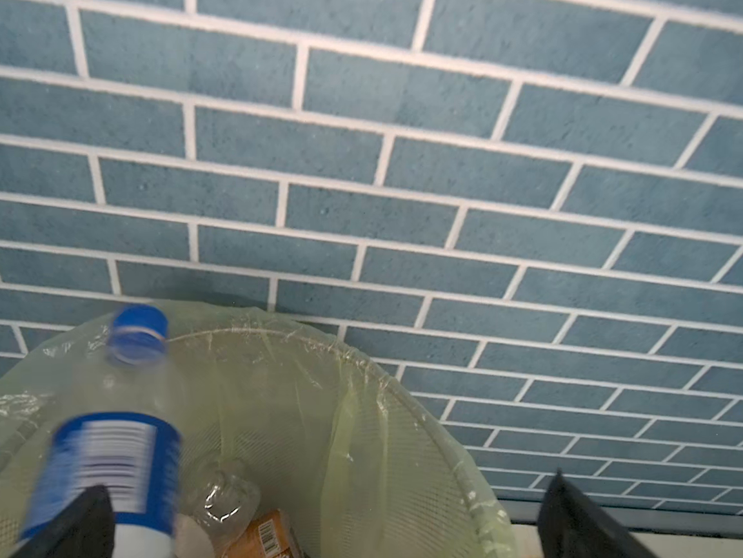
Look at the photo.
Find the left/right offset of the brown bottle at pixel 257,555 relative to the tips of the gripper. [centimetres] It comes to 5.4 centimetres left.
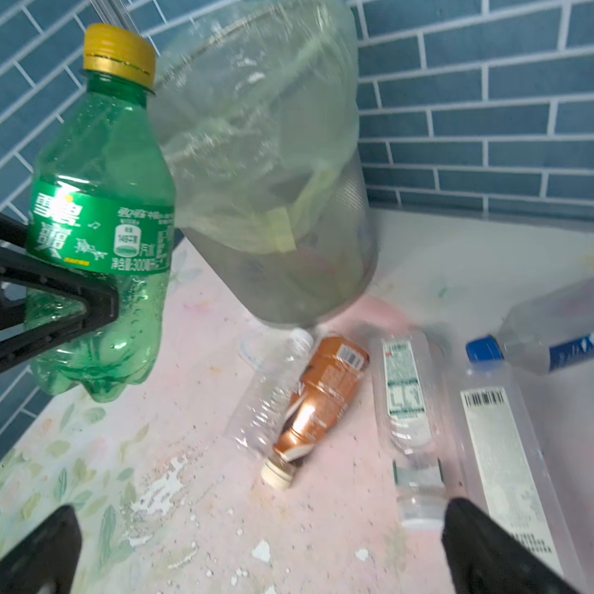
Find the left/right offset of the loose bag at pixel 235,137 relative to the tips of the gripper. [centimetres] It comes to 1.2 centimetres left.
